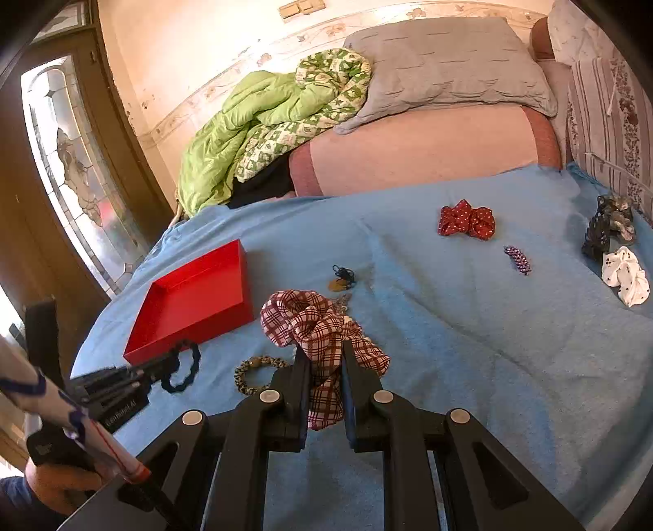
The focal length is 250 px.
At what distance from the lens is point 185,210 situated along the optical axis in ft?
2.819

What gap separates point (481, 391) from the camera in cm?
15.4

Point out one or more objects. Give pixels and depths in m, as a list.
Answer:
- red dotted scrunchie (467, 221): 0.315 m

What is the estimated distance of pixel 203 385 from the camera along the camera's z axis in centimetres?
24.9

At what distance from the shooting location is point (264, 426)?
60mm

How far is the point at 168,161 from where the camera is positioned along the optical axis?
3.680 feet

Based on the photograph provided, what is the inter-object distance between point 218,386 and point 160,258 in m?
0.611

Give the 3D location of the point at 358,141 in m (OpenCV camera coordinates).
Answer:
(0.086, -0.330, 0.606)

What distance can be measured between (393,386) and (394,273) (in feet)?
0.531

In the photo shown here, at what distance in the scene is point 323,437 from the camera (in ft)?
0.546

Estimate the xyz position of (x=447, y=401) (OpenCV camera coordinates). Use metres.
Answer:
(0.097, 0.106, 0.161)

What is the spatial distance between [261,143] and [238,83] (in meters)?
0.352

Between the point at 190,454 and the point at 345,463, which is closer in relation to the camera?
the point at 190,454

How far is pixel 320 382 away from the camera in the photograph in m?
0.095

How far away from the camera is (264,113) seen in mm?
679

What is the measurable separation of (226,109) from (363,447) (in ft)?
3.204

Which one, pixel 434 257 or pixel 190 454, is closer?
pixel 190 454

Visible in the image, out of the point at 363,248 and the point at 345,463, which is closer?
the point at 345,463
